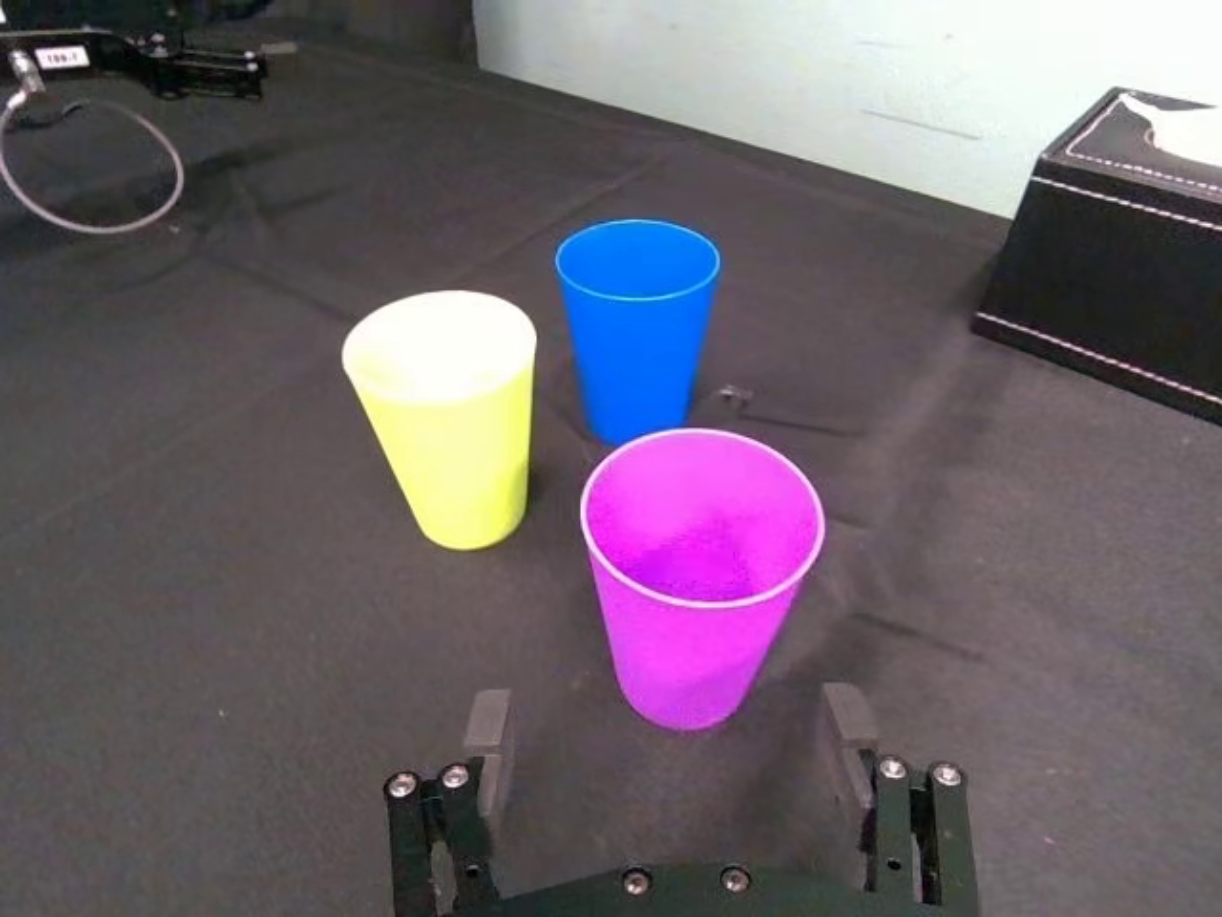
**Give the depth of the yellow-green cup near (440, 363) relative to the camera.**
28.2 cm

**Which of these two is further from the camera: the blue cup near (638, 277), the purple cup near (701, 524)?**
the blue cup

**Planning a pinch grasp on the yellow-green cup near (440, 363): how wide is it?**
5.5 cm

